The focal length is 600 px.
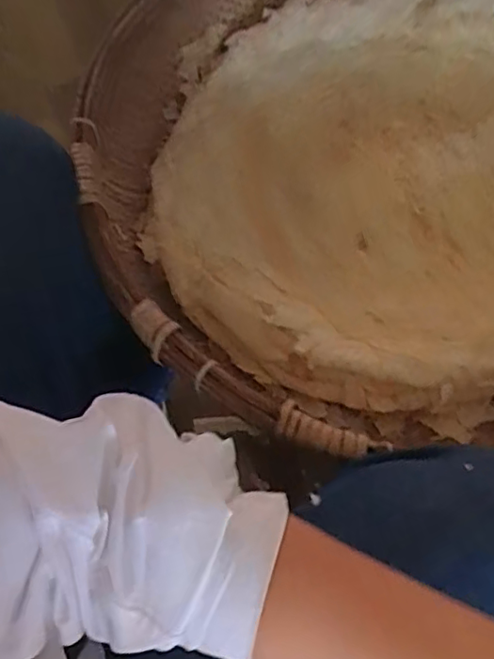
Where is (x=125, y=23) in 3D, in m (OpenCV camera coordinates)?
(-0.134, -0.342, 0.721)

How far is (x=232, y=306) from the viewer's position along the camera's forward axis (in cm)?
60.2

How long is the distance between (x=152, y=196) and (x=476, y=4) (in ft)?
1.564

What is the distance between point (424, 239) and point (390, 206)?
5.8cm

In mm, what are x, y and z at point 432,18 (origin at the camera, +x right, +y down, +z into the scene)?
(235, -390, 776)

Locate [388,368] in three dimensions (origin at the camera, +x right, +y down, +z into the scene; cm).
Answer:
(13.4, 3.8, 55.8)

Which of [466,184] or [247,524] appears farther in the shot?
[466,184]

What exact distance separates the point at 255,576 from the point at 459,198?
1.789 feet

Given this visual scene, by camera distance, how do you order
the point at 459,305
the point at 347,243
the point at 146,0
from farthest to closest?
the point at 146,0 → the point at 347,243 → the point at 459,305

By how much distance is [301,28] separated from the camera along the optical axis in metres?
0.794

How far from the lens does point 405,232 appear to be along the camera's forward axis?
65.9 cm

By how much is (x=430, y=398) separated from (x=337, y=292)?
14.3 cm

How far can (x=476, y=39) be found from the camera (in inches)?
30.05

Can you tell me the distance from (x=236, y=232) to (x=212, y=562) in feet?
1.528

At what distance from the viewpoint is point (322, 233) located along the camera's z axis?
0.665 metres

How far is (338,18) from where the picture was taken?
31.48 inches

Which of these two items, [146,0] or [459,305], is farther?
[146,0]

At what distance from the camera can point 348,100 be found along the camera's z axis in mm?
742

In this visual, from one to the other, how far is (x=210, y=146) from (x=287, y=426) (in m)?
0.414

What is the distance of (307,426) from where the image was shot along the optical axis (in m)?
0.451

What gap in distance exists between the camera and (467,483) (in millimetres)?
344

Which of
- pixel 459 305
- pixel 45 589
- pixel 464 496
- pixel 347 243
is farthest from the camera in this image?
pixel 347 243

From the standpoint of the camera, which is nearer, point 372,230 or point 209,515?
point 209,515
